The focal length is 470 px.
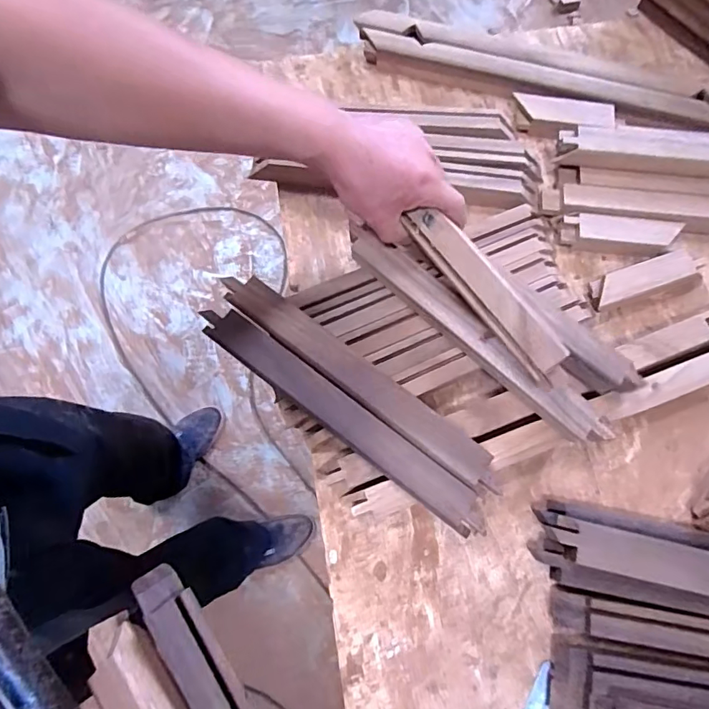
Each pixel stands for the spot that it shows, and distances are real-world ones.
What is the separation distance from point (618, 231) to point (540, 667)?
0.435 meters

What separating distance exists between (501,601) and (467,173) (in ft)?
1.437

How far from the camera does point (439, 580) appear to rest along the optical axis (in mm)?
443

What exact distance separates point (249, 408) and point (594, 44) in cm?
102.9

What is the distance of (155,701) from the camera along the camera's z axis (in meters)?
0.315

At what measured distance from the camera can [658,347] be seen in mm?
445

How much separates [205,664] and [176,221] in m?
1.244

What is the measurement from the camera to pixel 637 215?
0.491 meters

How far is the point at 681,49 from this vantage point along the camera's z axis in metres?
0.582

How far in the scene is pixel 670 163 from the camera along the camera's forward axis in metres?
0.482

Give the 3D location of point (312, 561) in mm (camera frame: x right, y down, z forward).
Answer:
(-94, 478, 1119)

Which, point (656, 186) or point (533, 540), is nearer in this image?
point (533, 540)

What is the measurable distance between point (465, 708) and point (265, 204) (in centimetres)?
124.0

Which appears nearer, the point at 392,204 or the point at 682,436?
the point at 392,204

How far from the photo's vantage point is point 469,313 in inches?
17.30

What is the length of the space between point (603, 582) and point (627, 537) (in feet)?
0.153

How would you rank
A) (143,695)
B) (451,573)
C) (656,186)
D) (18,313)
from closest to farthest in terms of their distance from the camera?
(143,695)
(451,573)
(656,186)
(18,313)

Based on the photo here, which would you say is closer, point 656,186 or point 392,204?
point 392,204

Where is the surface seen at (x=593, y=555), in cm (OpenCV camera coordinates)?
(20.2, 16.9, 38.9)

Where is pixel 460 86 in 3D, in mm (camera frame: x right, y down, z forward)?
(134, -336, 574)

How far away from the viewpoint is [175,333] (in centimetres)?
128.6

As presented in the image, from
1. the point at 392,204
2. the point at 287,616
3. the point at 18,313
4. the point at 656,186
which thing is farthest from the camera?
the point at 18,313

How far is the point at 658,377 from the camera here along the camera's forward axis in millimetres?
444
